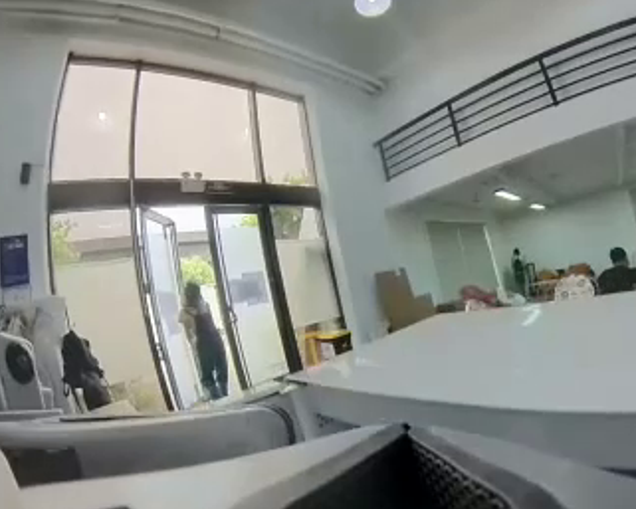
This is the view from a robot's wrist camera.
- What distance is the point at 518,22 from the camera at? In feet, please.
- 9.9 feet.
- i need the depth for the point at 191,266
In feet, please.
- 12.1 feet.
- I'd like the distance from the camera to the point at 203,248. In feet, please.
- 12.4 feet.
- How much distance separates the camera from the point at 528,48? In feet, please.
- 9.8 feet.
